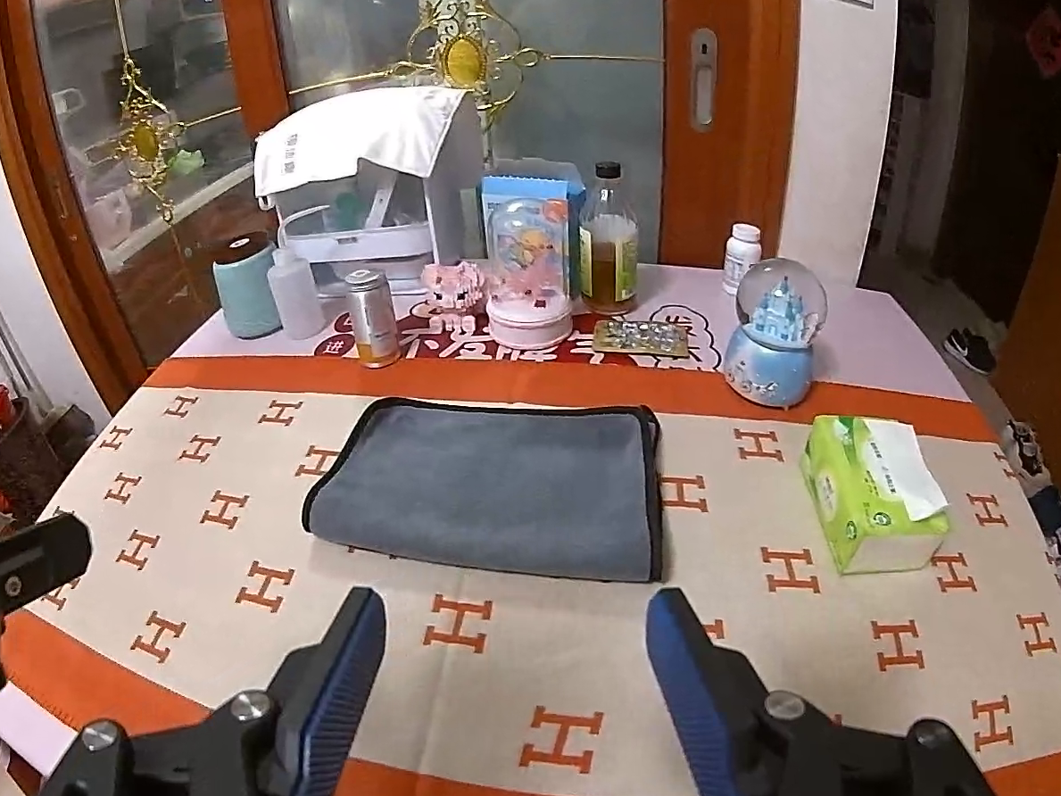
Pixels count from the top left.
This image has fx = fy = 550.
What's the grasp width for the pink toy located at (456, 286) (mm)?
approx. 73 mm
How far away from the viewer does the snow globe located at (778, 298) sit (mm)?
approx. 494 mm
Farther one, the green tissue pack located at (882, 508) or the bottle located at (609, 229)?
the bottle
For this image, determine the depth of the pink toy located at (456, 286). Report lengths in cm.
approx. 66 cm
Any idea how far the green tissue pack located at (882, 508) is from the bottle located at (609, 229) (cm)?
approx. 45 cm
